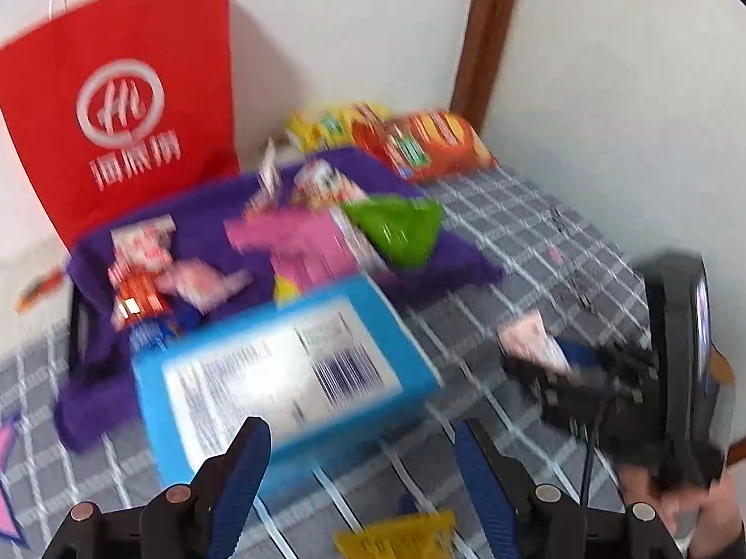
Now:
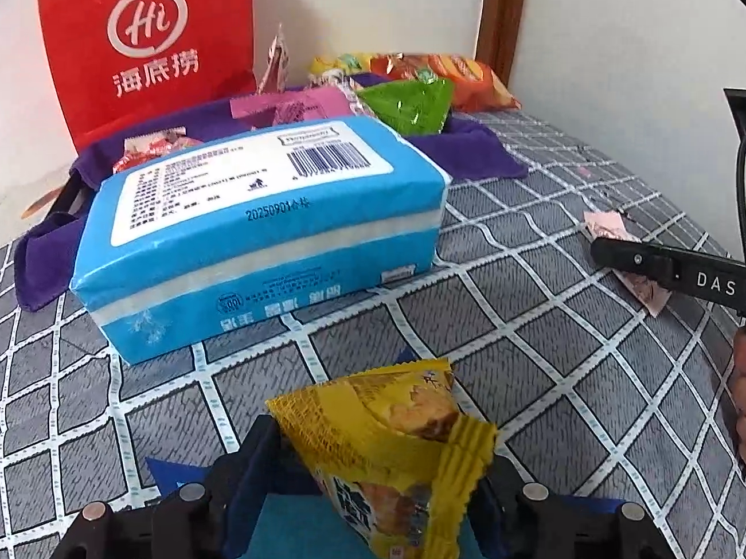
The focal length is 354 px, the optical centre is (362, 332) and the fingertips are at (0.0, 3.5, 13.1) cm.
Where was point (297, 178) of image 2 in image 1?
[328, 405]
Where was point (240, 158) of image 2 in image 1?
[272, 369]
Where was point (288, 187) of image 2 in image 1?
[323, 418]
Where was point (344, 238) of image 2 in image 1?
[363, 433]
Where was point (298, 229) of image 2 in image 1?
[332, 441]
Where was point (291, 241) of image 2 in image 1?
[327, 445]
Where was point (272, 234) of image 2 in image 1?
[314, 449]
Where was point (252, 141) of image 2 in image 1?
[275, 338]
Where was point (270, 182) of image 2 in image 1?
[308, 411]
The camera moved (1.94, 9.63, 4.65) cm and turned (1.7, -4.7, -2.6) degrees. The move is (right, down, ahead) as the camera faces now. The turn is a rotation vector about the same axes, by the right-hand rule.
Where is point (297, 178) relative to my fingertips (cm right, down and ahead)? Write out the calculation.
In image 1: (328, 405)
Lens distortion: small
With the camera's turn undone = (328, 405) rotated by (-1.7, 4.7, 2.6) degrees = (353, 415)
Shift in y = 415 - 178 = 237 px
Pixels from centre = 415 - 332 = 83 px
Depth = (focal length × move down - pixels from centre × move ahead) / shift = (354 × 9.63 - 83 × 4.65) / 237 = (3409.02 - 385.95) / 237 = 3023.07 / 237 = 12.8 cm
Right of the camera ≈ -2.5 cm
Down from the camera ≈ -6.0 cm
Offset = (right, down, depth) - fingertips = (-2.5, -6.0, 12.8) - (0.0, 3.5, 13.1) = (-2.5, -9.5, -0.3) cm
Between the fingers? no
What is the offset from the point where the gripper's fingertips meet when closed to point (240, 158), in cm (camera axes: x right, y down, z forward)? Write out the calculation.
In image 1: (272, 369)
Lens distortion: too large to triangulate
Depth ≈ 13.3 cm
Right of the camera ≈ -5.3 cm
Down from the camera ≈ -7.5 cm
Offset = (right, down, depth) - fingertips = (-5.3, -7.5, 13.3) - (0.0, 3.5, 13.1) = (-5.3, -11.0, 0.2) cm
Between the fingers? no
